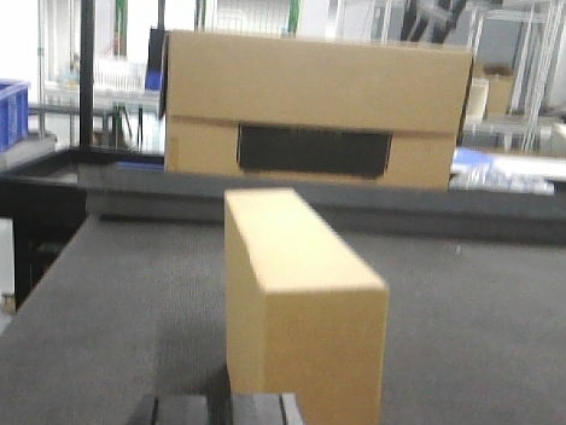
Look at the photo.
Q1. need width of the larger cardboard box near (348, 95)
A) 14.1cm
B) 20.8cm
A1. B

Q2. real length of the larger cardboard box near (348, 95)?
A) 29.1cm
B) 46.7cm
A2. B

